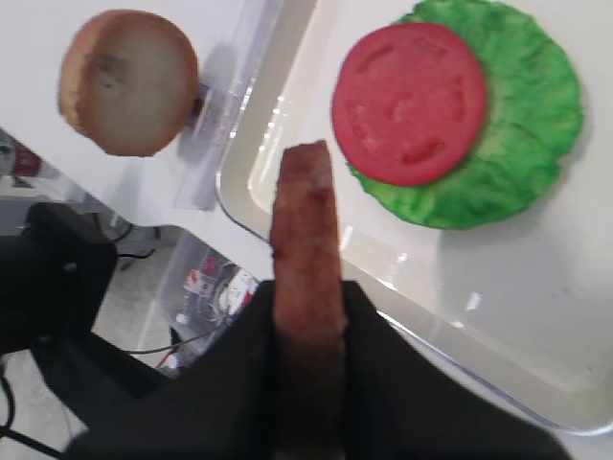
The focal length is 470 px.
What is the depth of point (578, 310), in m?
0.23
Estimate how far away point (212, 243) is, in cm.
35.9
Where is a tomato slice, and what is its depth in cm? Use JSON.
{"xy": [409, 103], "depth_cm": 24.4}
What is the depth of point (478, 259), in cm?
25.6
